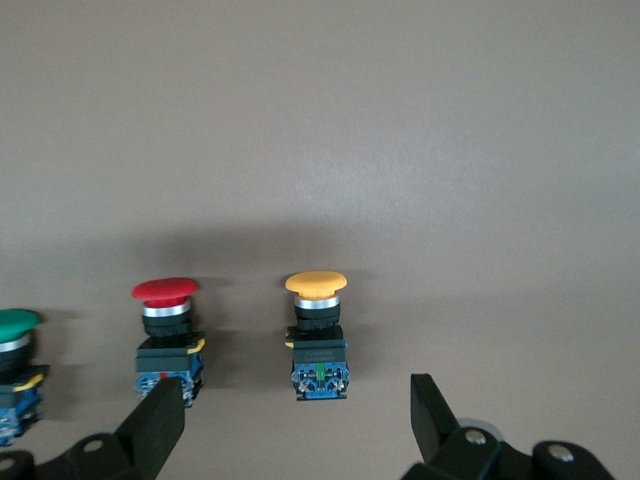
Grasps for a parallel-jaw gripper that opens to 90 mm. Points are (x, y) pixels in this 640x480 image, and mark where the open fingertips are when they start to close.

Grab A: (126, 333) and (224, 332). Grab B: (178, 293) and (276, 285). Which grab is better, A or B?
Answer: A

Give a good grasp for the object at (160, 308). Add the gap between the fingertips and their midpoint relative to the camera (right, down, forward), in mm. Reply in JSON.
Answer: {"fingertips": [[131, 337], [219, 336]], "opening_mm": 59, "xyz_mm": [-99, 65, 261]}

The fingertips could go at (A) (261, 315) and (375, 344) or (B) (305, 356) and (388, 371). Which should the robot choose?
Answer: A

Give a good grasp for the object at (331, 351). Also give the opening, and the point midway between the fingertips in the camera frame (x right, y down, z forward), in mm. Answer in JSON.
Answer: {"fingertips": [[272, 332], [358, 328]], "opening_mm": 59, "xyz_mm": [-5, 61, 265]}

